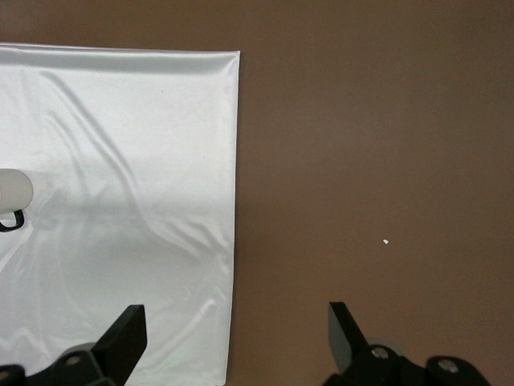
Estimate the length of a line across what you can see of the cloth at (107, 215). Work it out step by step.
Actual size ~ 43.4 cm
Edge pixels: (25, 213), (233, 219)
Apparent size = sqrt((233 - 25)**2 + (219 - 213)**2) = 208 px
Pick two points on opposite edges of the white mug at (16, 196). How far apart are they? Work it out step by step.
Actual size ~ 11.7 cm
Edge pixels: (16, 170), (16, 228)
Apparent size = 228 - 170 = 58 px
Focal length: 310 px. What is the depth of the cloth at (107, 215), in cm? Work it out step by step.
Distance from the camera = focal length * actual size / apparent size = 310 * 43.4 / 208 = 64.7 cm
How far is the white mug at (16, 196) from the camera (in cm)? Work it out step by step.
Distance from the camera = focal length * actual size / apparent size = 310 * 11.7 / 58 = 62.5 cm
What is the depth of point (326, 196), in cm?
61.4
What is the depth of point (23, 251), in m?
0.646
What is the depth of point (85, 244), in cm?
64.1
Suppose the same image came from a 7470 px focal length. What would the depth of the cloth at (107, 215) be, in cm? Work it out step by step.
Distance from the camera = focal length * actual size / apparent size = 7470 * 43.4 / 208 = 1558.6 cm
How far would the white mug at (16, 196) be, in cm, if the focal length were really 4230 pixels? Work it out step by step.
Distance from the camera = focal length * actual size / apparent size = 4230 * 11.7 / 58 = 853.3 cm
